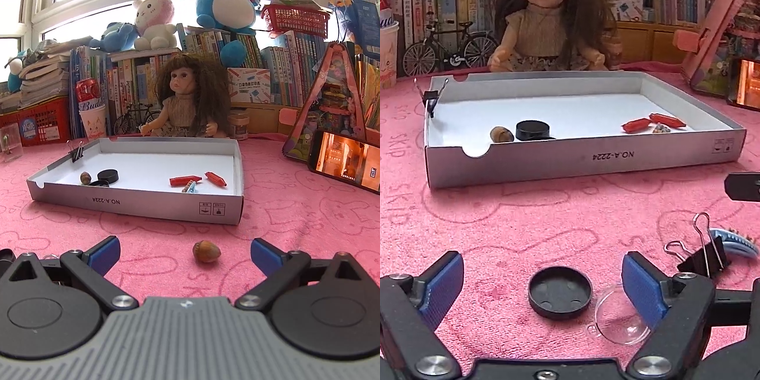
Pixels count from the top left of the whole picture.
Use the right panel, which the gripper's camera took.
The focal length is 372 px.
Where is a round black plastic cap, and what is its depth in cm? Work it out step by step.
Pixel: (559, 293)
Edge pixels: (528, 294), (591, 291)
Span in the image = √((591 − 528)² + (294 − 291)²) = 63 px
Real span ≈ 3.3 cm
Distance from the camera = focal length × real span ÷ span in the image = 372 × 3.3 ÷ 63 = 19.5 cm
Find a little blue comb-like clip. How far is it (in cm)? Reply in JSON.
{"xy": [741, 246], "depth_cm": 21.3}
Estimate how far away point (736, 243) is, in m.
0.214
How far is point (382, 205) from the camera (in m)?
0.254
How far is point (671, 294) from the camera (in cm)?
9.9
